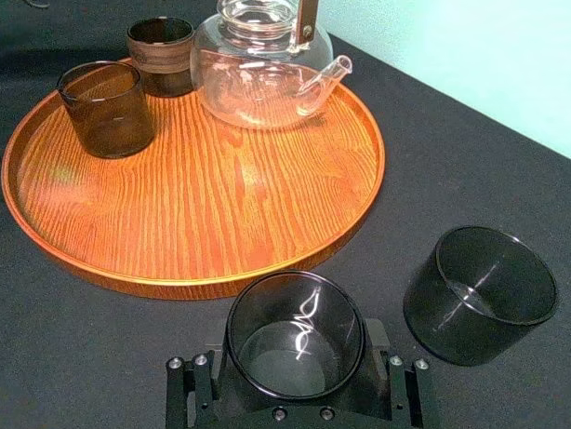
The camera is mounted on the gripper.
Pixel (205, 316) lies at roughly 9.1 inches from the camera.
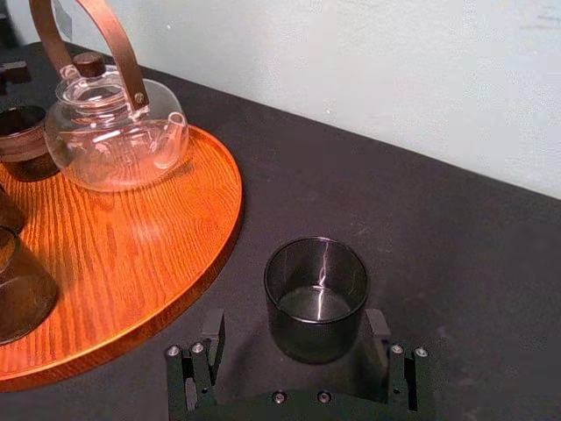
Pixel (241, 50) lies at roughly 18.4 inches from the camera.
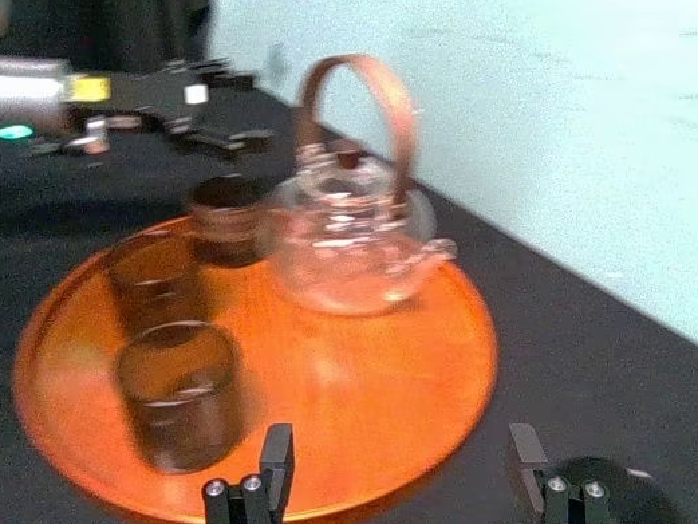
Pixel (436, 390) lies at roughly 14.1 inches from the camera.
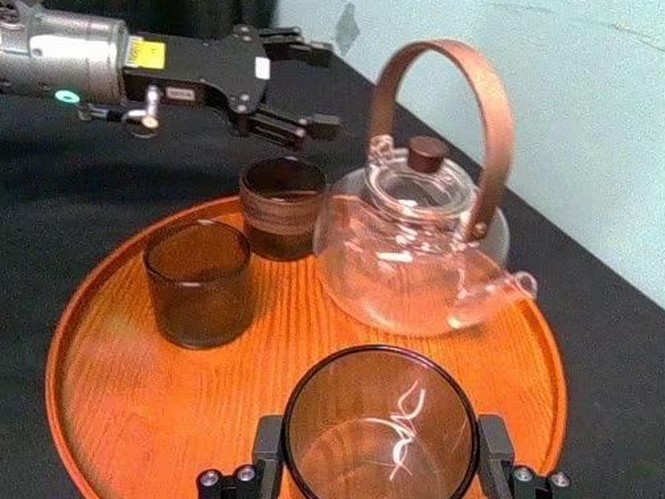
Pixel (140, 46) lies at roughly 14.9 inches from the camera.
